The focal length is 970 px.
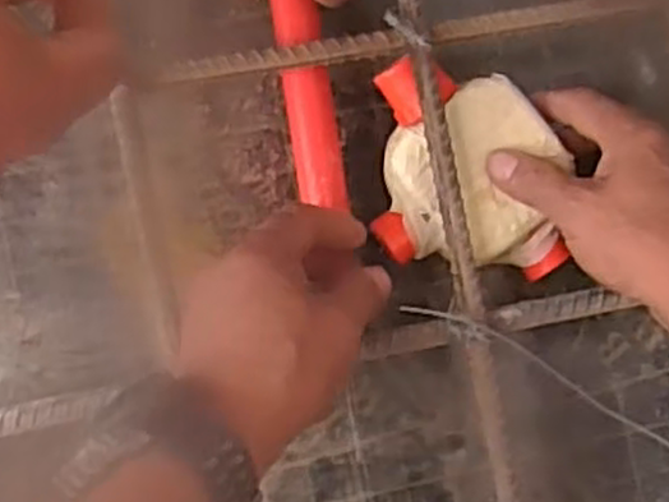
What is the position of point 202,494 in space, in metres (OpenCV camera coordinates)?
(-0.047, 0.089, 0.362)

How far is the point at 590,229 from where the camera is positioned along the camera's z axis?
0.43 m

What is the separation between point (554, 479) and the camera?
0.55 meters

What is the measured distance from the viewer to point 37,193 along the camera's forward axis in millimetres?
532

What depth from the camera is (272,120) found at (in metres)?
0.54

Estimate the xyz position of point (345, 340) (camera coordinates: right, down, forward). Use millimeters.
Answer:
(6, 38, 417)

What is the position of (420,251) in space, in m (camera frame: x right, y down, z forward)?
(0.047, 0.000, 0.506)

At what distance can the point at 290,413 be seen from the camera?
1.294ft

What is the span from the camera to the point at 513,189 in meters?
0.48

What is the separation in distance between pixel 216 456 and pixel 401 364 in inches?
7.83

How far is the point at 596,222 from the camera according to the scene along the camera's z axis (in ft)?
1.42

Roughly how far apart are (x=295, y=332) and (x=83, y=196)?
0.19 meters

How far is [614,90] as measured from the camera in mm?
549

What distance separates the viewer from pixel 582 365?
0.55m
